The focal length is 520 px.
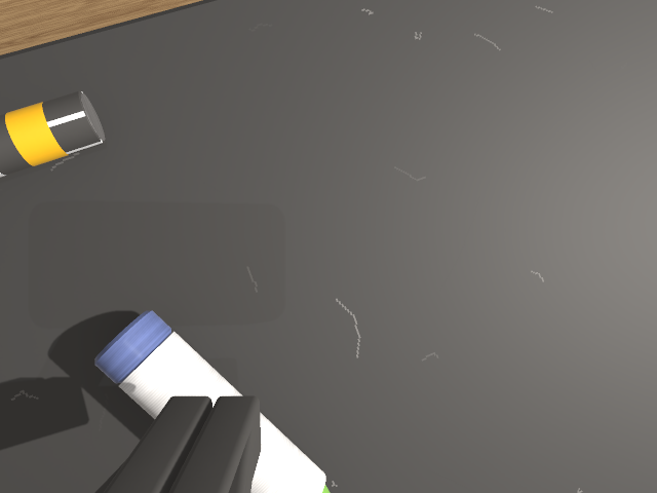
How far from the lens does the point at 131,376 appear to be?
0.428ft

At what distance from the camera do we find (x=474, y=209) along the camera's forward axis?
16.2 centimetres

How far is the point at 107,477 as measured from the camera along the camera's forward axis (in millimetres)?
147

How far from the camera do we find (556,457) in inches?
6.50

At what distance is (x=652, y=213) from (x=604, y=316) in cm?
3.9

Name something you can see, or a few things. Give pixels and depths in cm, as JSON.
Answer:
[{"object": "battery", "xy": [3, 145], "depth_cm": 13.1}, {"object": "marker", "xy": [183, 372], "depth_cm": 13.3}]

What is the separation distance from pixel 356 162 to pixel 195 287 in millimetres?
59

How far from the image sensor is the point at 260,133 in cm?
15.4

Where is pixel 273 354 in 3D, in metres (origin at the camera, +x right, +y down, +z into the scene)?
(-0.016, 0.031, 0.153)

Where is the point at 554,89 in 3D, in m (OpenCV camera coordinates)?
(0.073, -0.051, 0.167)

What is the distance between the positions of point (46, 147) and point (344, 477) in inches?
4.80

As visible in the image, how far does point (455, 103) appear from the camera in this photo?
0.532ft

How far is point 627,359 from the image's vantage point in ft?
0.55

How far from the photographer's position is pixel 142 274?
149mm
